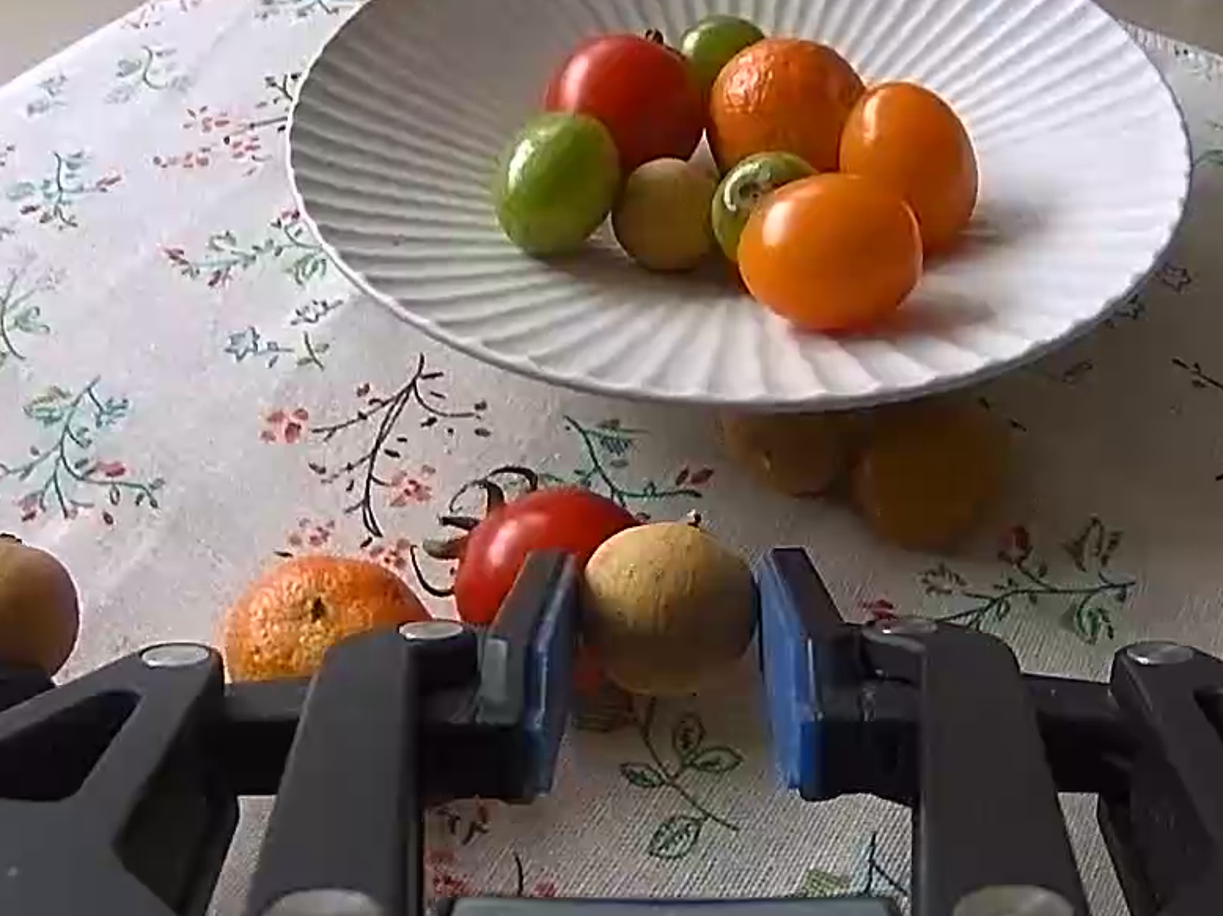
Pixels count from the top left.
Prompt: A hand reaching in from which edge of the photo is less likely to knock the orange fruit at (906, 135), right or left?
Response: left

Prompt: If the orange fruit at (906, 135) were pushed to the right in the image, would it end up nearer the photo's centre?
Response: no

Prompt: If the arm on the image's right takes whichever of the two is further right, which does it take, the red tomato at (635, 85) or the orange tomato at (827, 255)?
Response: the orange tomato

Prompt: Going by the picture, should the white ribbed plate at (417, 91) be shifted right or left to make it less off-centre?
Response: right

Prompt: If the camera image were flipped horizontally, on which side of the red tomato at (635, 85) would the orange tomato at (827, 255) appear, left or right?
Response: left

